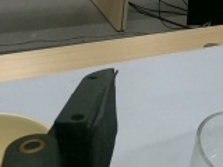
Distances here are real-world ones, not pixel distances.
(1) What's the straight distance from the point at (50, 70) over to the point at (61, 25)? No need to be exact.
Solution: 159 cm
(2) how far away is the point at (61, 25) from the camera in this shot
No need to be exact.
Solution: 199 cm
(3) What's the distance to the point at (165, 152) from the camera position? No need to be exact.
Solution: 31 cm
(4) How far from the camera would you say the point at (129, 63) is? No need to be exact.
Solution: 44 cm
